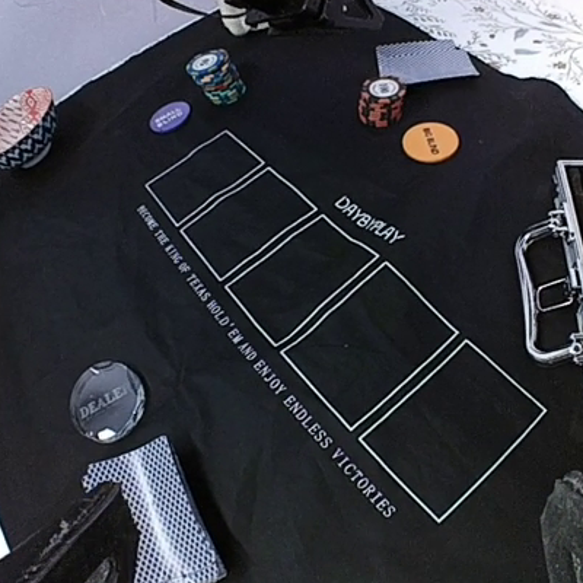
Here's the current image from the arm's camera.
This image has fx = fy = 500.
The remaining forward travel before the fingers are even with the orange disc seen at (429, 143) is 350 mm.
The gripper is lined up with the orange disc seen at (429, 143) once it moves 82 mm to the right and 1 mm up.
